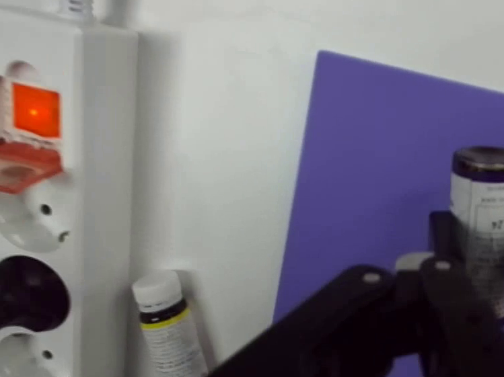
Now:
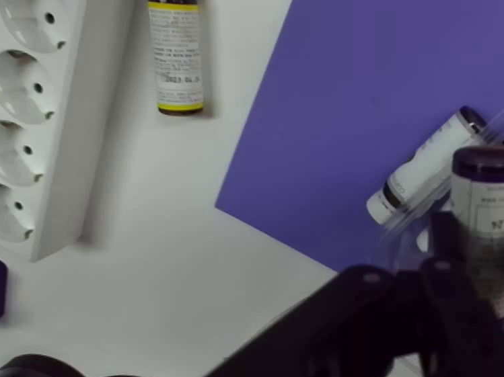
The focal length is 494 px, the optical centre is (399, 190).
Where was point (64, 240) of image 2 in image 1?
out of view
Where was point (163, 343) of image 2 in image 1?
out of view
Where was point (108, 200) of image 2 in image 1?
out of view
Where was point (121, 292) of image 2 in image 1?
out of view
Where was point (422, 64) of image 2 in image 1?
hidden
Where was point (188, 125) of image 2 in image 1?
out of view
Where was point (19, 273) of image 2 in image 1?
out of view
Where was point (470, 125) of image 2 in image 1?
out of view
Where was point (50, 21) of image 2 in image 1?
[48, 357]
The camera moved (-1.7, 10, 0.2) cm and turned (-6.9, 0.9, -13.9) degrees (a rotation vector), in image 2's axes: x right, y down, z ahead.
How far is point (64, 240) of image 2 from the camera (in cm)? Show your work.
Same point in image 1: out of view, so can't triangulate
Depth by eye: about 32.0 cm
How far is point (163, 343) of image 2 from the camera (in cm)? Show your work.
Same point in image 1: out of view, so can't triangulate
Depth by eye: about 36.5 cm
